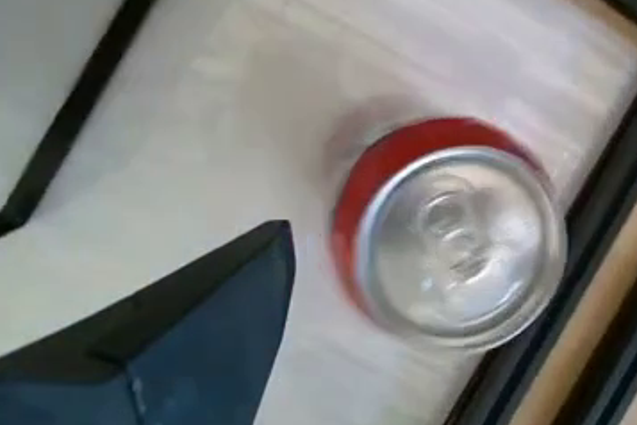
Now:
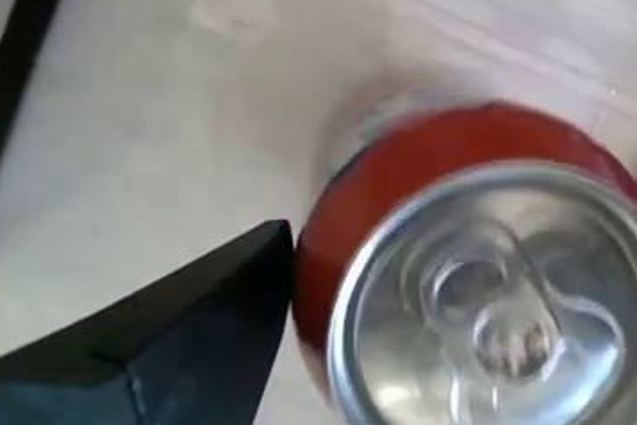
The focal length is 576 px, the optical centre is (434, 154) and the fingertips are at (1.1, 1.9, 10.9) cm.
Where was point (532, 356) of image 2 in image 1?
[476, 261]
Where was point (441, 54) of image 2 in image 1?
[418, 99]
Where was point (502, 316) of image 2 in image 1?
[462, 237]
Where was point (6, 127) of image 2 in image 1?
[85, 112]
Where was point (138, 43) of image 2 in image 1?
[190, 59]
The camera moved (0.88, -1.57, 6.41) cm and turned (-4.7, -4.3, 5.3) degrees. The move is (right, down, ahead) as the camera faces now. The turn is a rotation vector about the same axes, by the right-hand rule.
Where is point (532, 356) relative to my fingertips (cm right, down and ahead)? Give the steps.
Same point in image 1: (476, 261)
Lens distortion: small
With the camera's turn undone = (476, 261) rotated by (4.7, 4.3, -5.3) degrees = (527, 207)
Parallax in y = 207 - 356 = -149 px
Pixels from centre = 207 - 154 = 53 px
Depth = (focal length · move down - pixels from centre · move ahead) / parallax = (576 · (-1.57) - 53 · 6.41) / (-149) = (-904.32 - 339.73) / (-149) = -1244.05 / (-149) = 8.3 cm
Right of the camera = (x - centre x) · depth / focal length = (532 - 434) · 8.3 / 576 = 1.4 cm
Down from the camera = (y - centre y) · depth / focal length = (356 - 154) · 8.3 / 576 = 2.9 cm
Offset = (right, down, depth) - fingertips = (1.4, 2.9, 8.3) - (1.1, 1.9, 10.9) = (0.3, 1.0, -2.6) cm
Between the fingers? maybe
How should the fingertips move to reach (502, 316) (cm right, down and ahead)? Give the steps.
Same point in image 1: (462, 237)
Lens distortion: small
With the camera's turn undone = (462, 237) rotated by (4.7, 4.3, -5.3) degrees = (511, 185)
Parallax in y = 185 - 316 = -131 px
Pixels from centre = 185 - 154 = 31 px
Depth = (focal length · move down - pixels from centre · move ahead) / parallax = (576 · (-1.57) - 31 · 6.41) / (-131) = (-904.32 - 198.71) / (-131) = -1103.03 / (-131) = 8.4 cm
Right of the camera = (x - centre x) · depth / focal length = (502 - 434) · 8.4 / 576 = 1.0 cm
Down from the camera = (y - centre y) · depth / focal length = (316 - 154) · 8.4 / 576 = 2.4 cm
Offset = (right, down, depth) - fingertips = (1.0, 2.4, 8.4) - (1.1, 1.9, 10.9) = (-0.1, 0.5, -2.5) cm
Between the fingers? maybe
